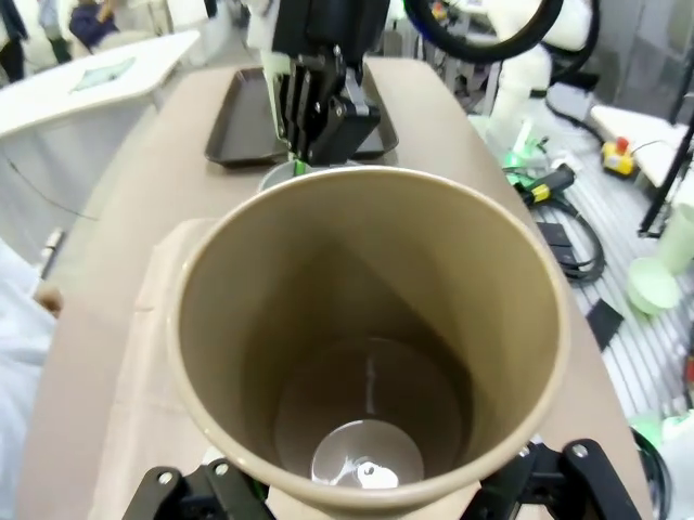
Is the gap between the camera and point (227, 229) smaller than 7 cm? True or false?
false

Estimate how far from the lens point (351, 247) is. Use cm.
approx. 13.8 cm

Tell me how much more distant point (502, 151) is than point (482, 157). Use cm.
approx. 27.6 cm

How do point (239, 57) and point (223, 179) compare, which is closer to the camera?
point (223, 179)

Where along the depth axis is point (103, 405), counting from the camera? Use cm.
approx. 29.9 cm

